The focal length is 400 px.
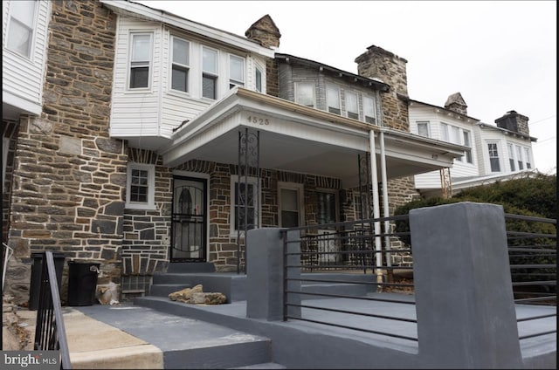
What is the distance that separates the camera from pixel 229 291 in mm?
5723

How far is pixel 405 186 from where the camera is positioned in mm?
13727

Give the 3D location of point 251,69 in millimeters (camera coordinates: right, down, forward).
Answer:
(-731, -2979, 10227)

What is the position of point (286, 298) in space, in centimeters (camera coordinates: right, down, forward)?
(8, 114, 402)

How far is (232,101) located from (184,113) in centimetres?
285

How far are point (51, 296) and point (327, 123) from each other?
5327 mm

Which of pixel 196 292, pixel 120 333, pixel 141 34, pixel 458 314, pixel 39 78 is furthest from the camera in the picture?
pixel 141 34

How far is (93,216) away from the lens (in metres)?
7.76

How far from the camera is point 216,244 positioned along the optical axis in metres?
9.14

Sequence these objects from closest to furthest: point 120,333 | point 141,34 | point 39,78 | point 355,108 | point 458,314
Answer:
point 458,314 < point 120,333 < point 39,78 < point 141,34 < point 355,108

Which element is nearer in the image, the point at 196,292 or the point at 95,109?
the point at 196,292

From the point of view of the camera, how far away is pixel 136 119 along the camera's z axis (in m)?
8.35

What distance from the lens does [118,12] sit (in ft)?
29.0

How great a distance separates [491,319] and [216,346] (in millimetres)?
2159

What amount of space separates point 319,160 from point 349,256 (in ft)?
11.0

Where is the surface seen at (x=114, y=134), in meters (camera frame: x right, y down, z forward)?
(-3.41, -1.04, 8.23)

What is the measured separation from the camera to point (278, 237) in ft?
13.8

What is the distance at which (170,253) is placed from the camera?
8789mm

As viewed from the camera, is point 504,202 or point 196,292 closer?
point 196,292

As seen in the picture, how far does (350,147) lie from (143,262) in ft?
16.1

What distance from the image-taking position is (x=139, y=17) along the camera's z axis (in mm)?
8852

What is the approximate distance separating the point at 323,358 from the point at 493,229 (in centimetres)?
165

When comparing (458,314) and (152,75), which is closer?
(458,314)
